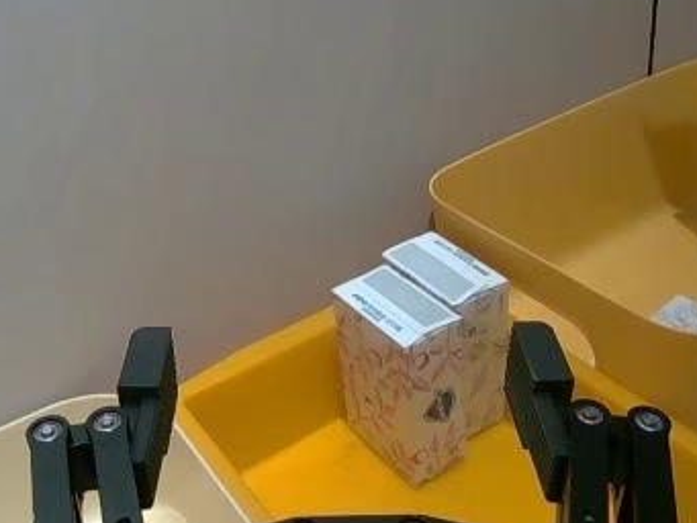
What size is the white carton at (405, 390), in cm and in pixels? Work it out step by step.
True size ≈ 11.1 cm
Edges: (393, 271), (416, 484)
Size in the image = √((416 − 393)² + (484 − 271)²) = 214 px
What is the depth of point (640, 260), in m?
0.573
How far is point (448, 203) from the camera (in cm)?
48.9
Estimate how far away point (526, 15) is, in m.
0.482
